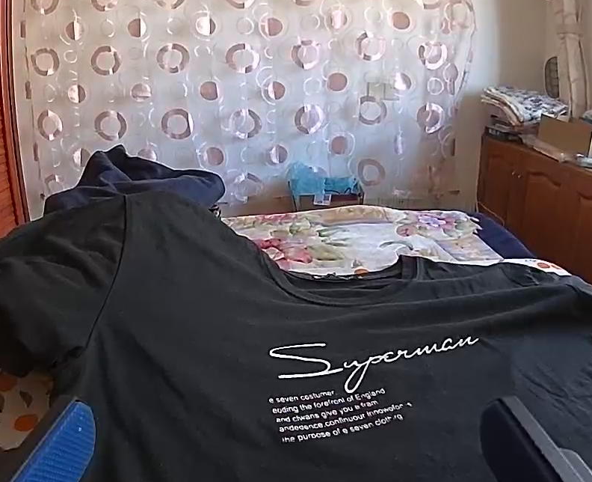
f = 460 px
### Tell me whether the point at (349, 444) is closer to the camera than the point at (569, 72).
yes

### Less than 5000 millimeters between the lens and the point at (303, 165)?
yes

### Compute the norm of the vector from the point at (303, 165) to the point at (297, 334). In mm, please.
approx. 1811 millimeters

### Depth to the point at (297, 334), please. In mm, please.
approx. 391 millimeters

